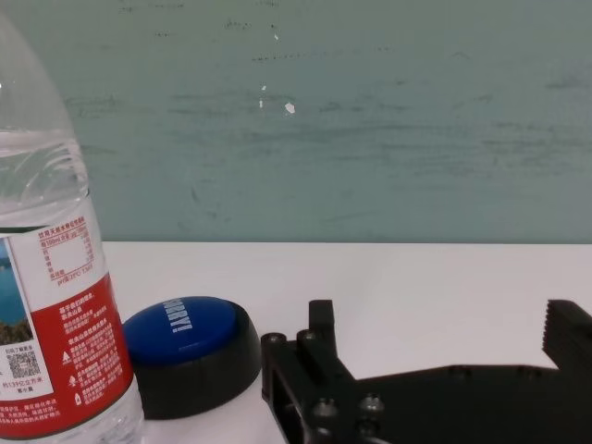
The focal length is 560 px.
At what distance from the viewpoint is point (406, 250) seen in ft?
1.561

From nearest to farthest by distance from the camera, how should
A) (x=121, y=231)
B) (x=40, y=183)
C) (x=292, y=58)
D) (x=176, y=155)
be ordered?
1. (x=40, y=183)
2. (x=292, y=58)
3. (x=176, y=155)
4. (x=121, y=231)

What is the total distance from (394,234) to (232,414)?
0.255m

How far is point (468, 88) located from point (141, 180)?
1.027 feet

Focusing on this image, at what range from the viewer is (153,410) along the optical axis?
28.8 cm

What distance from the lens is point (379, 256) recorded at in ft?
1.537

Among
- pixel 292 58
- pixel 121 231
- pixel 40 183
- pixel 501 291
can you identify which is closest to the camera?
pixel 40 183

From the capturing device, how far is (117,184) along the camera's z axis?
556mm

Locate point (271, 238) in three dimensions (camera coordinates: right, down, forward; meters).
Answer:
(-0.031, 0.008, 0.530)

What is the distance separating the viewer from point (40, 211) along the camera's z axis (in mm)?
207

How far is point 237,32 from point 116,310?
300mm

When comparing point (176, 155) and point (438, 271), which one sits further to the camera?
point (176, 155)

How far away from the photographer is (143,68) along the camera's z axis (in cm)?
50.6

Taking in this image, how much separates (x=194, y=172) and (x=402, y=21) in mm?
228

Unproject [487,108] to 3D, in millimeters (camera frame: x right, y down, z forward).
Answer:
(143, -94, 440)

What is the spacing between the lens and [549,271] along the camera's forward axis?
414 mm

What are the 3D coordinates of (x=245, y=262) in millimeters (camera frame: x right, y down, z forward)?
(-51, 28, 487)

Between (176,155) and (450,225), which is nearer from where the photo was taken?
(450,225)

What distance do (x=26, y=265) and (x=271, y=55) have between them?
317 millimetres

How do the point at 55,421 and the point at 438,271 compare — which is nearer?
the point at 55,421

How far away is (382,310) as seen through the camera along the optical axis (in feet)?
1.251

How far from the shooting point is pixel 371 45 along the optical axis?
44.6 cm

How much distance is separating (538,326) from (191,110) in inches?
13.31
